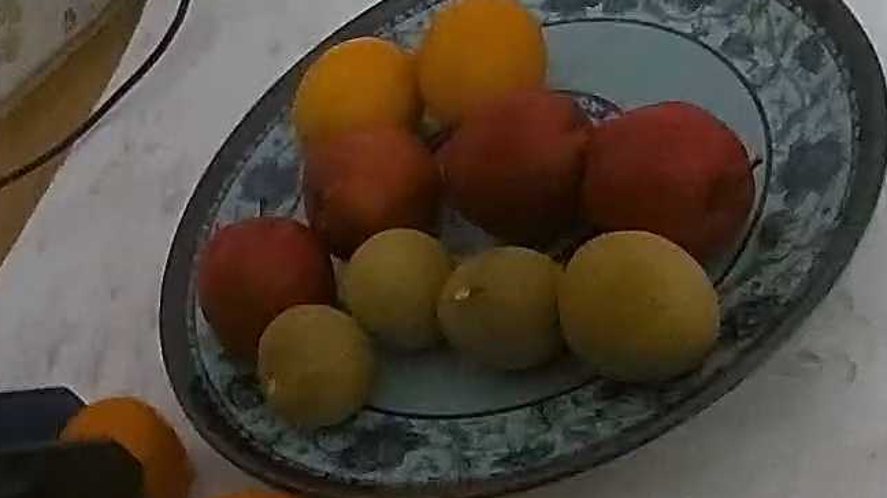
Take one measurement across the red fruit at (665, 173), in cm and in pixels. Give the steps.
Actual size ≈ 3.2 cm
Endpoints: (587, 150), (754, 199)
Size in pixels = √((754 − 587)² + (199 − 150)²) = 174 px
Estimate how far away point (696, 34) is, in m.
0.194
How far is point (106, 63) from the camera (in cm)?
38.7
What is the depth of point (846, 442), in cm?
13.1
